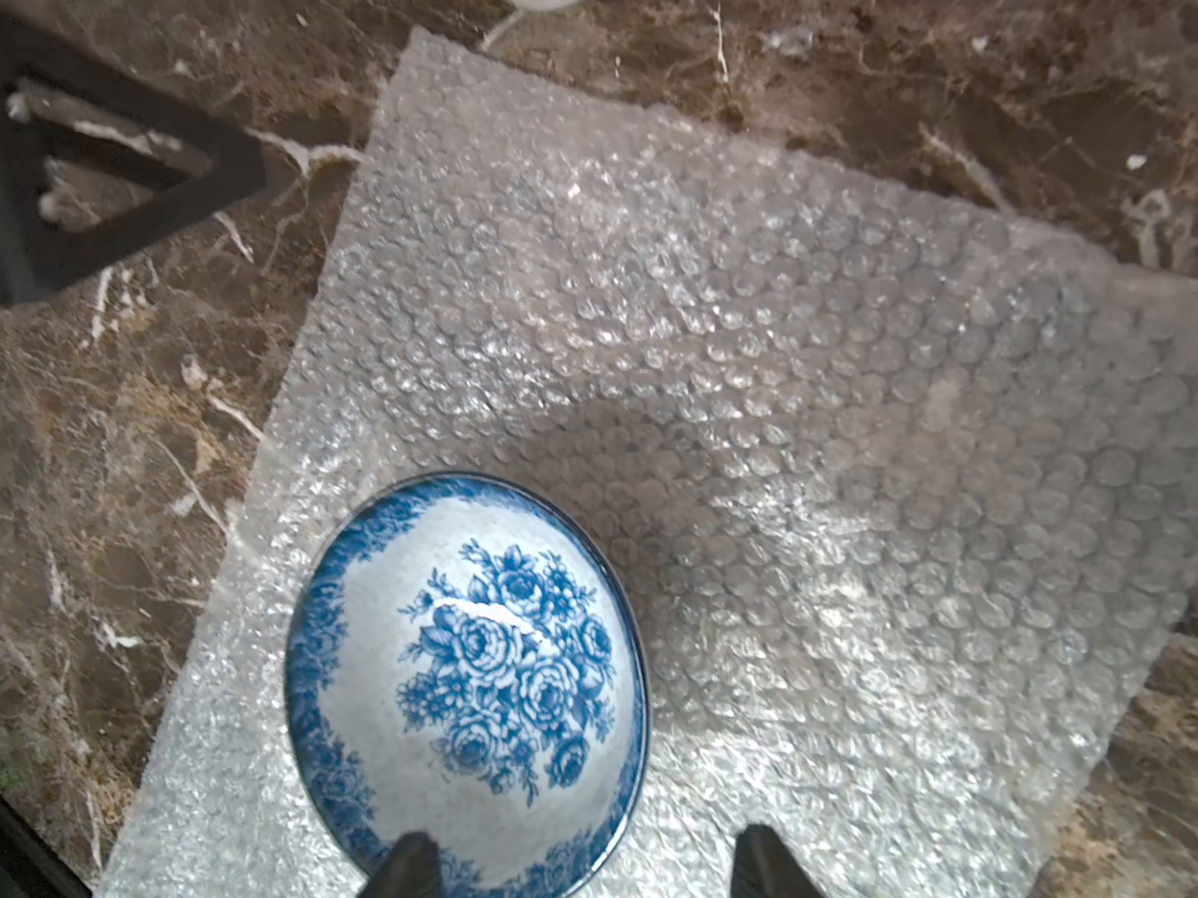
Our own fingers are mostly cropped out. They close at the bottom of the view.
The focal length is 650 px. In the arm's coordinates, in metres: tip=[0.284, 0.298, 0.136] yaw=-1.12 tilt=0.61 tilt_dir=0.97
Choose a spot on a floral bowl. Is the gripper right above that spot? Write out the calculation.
Floral bowl: pixel (465, 691)
Going straight down, the gripper lands at: (710, 683)
Offset right in the picture ≈ -0.081 m
Offset up in the picture ≈ -0.005 m
Picture right, in the arm's axes = (cos(yaw), sin(yaw)) = (cos(-1.12), sin(-1.12)) = (0.436, -0.900)
Picture up, in the arm's axes = (-sin(yaw), cos(yaw)) = (0.900, 0.436)
Move = offset right × picture right + offset up × picture up = -0.081 × (0.436, -0.900) + (-0.005) × (0.900, 0.436) = (-0.040, 0.071) m
Target = tip + move = (0.284, 0.298) + (-0.040, 0.071) = (0.244, 0.369) m
Length of the move = √((-0.040)² + 0.071²) = 0.081 m
Lined up (within 0.02 m)? 0.081 ≥ 0.02, so no
